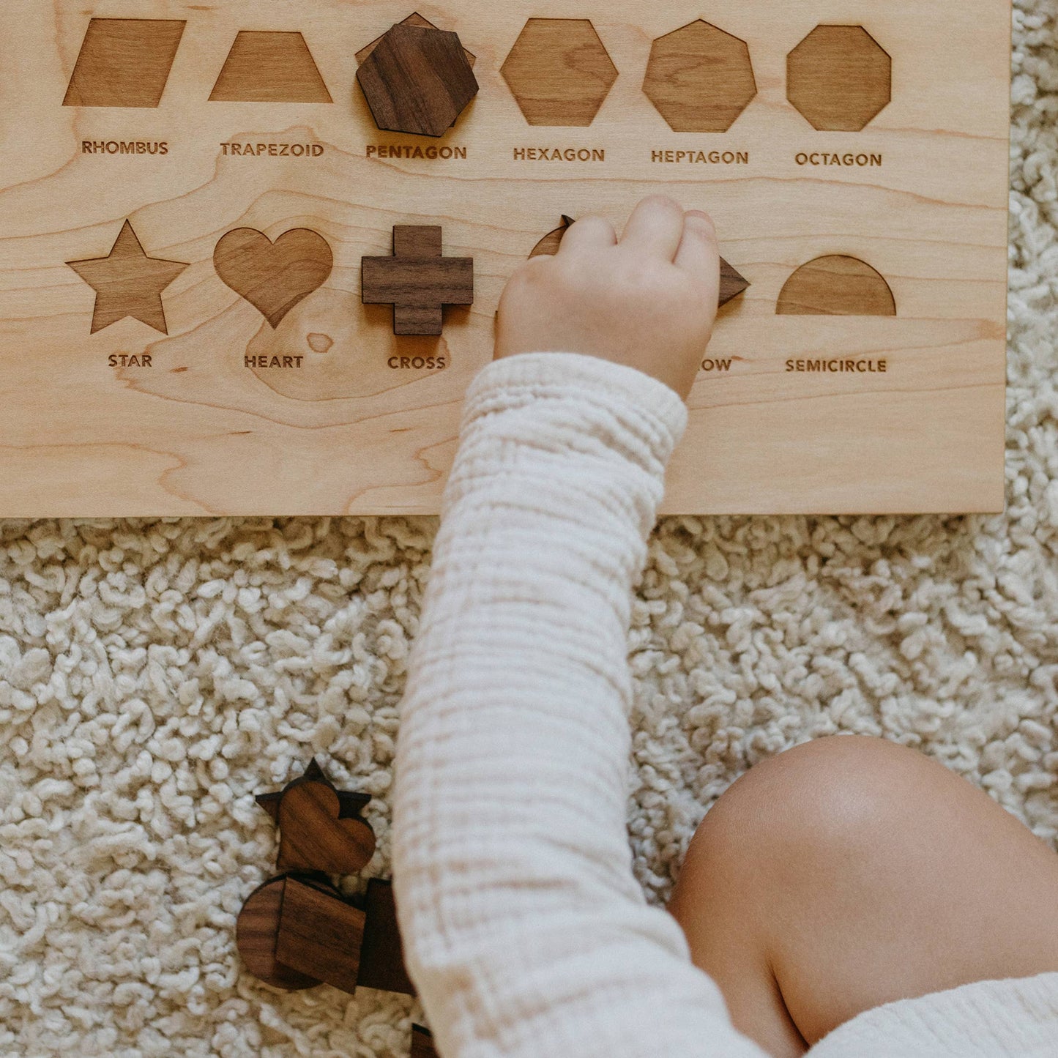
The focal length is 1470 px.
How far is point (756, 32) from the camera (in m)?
0.55
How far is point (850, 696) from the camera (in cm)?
57.6
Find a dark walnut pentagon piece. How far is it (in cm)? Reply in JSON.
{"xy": [417, 80], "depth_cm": 53.6}
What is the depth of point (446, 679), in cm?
43.1
